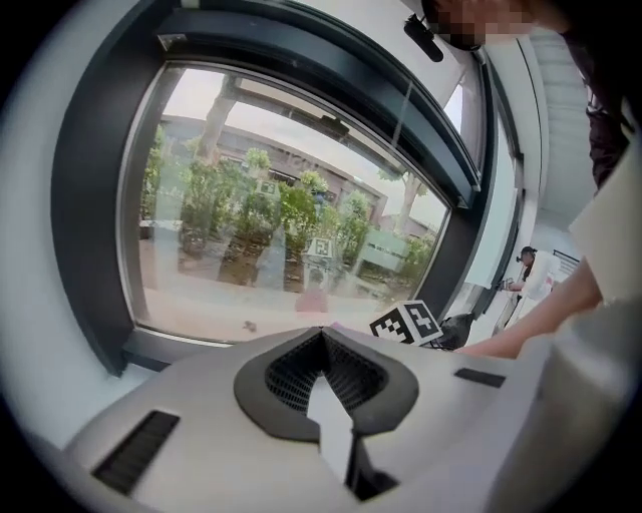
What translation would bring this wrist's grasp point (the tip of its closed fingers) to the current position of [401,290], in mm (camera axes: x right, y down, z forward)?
(291, 79, 408)

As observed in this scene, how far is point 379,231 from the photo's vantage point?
0.382 metres

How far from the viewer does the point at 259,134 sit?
215 mm

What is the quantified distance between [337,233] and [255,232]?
180 mm

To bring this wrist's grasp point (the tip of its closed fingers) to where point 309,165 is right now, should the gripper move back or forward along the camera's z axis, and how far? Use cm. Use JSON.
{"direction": "forward", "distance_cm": 15.8}

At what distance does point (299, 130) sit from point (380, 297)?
51.9cm

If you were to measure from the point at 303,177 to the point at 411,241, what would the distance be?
0.373 meters

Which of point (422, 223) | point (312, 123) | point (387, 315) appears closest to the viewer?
point (387, 315)

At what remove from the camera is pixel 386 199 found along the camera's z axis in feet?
1.151

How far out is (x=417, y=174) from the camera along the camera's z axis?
323mm

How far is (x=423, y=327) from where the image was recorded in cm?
16.3

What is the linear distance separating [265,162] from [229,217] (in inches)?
4.83

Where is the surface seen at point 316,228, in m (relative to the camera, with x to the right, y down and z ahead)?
(-0.010, -0.056, 0.326)

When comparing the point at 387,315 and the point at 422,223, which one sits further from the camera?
the point at 422,223

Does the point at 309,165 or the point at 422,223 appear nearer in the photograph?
the point at 309,165

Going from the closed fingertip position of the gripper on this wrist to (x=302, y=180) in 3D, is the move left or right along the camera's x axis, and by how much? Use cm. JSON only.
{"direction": "left", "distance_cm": 4.4}

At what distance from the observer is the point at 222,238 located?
0.887ft

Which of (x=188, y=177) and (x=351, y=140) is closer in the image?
(x=188, y=177)

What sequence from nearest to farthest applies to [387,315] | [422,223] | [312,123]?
[387,315] → [312,123] → [422,223]

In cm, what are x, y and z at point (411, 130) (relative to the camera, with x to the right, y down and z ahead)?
(16.1, -22.1, 20.1)

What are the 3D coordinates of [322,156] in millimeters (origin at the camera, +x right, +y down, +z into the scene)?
(3, -192, 267)

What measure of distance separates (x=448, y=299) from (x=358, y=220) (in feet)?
1.413

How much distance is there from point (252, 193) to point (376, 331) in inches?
12.09

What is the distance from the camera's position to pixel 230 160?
8.55 inches

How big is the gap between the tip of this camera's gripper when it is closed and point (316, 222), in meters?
0.244

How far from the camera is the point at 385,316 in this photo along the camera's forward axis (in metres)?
0.190

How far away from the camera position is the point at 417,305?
7.61 inches
